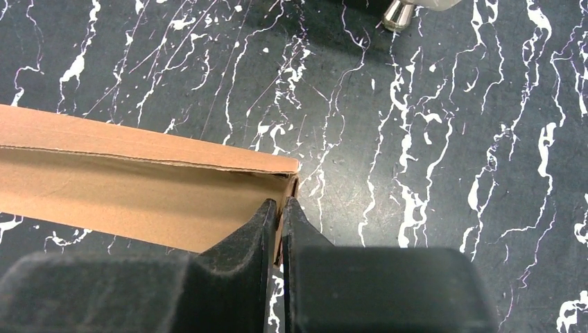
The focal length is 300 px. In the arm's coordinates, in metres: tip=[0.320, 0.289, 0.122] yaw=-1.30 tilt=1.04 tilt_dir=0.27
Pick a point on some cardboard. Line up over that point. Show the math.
Cardboard: pixel (166, 190)
Spot straight below the gripper: (282, 211)
Error right in the picture ≈ -0.061 m
Error up in the picture ≈ 0.010 m
Picture right, in the arm's axes = (cos(yaw), sin(yaw)) = (cos(-1.30), sin(-1.30)) = (0.267, -0.964)
Picture up, in the arm's axes = (-sin(yaw), cos(yaw)) = (0.964, 0.267)
Move = error right · picture right + error up · picture up = -0.061 · (0.267, -0.964) + 0.010 · (0.964, 0.267) = (-0.007, 0.061) m
Target = tip + move = (0.320, 0.289) + (-0.007, 0.061) = (0.313, 0.350) m
Distance to move = √((-0.007)² + 0.061²) = 0.061 m
Already lined up (within 0.02 m)? 0.061 ≥ 0.02, so no
